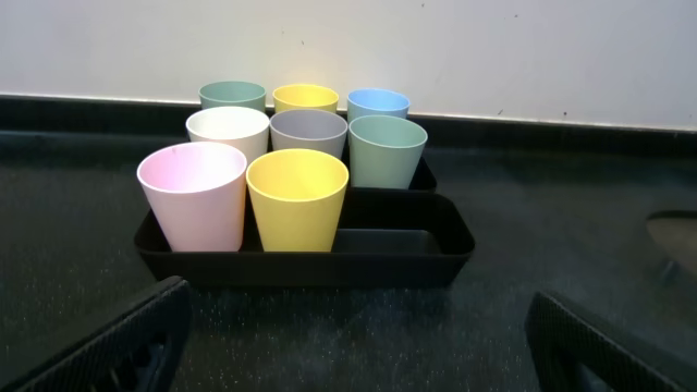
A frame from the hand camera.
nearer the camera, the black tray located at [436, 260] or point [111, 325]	point [111, 325]
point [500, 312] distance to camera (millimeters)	278
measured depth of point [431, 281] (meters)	0.284
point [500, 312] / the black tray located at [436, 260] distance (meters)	0.071
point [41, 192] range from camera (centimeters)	35.6
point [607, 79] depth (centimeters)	49.2
